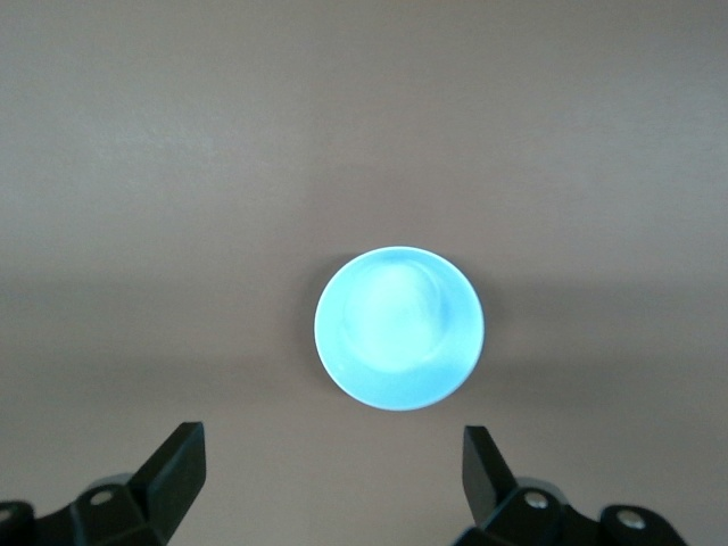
Could you work out the distance between the spot at (595, 422) and the spot at (58, 484) (meters)? Format: JSON
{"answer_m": 0.467}
Depth of the spot at (58, 484) from the viewer (meters)? Format: JSON
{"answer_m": 0.384}
Guess how far the spot at (104, 439) is from the lens. Report lengths in meters. Format: JSON
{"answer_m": 0.377}
